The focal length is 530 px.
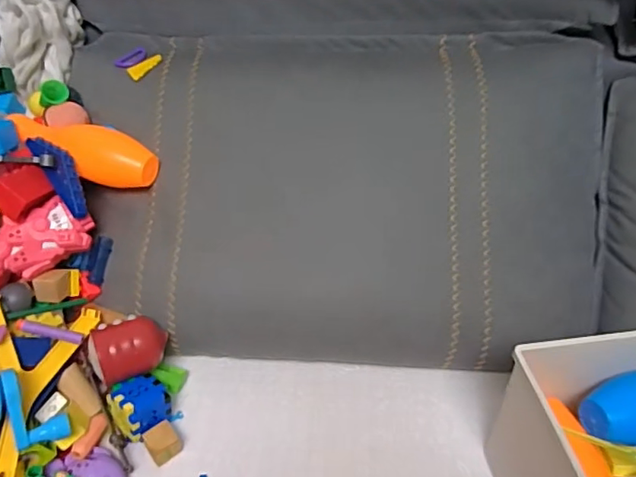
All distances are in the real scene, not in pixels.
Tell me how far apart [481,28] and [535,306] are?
1.166 ft

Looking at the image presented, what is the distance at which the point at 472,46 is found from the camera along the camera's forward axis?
0.68 m

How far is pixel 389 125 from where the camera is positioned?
0.65 m

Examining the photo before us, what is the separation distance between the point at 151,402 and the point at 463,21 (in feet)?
1.94

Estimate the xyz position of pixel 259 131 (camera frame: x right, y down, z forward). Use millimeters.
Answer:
(-72, -131, 648)

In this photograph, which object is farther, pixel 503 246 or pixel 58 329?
pixel 503 246

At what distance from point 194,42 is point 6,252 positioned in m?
0.35

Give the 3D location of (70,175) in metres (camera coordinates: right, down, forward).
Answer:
(-0.281, -0.071, 0.591)

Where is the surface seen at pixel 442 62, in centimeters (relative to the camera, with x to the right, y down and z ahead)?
(15.4, -21.9, 66.7)

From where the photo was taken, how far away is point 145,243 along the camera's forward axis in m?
0.62

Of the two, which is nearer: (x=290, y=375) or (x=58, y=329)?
(x=58, y=329)

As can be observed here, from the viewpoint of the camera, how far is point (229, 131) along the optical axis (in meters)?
0.64

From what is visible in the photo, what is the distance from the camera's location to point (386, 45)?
69.1cm

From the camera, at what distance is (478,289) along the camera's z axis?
2.031 ft

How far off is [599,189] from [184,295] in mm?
556

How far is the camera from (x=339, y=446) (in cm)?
60.4

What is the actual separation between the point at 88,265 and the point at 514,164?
0.53 metres

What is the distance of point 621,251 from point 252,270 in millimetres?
466

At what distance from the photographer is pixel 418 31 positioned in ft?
2.26

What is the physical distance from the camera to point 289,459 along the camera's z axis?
590 millimetres
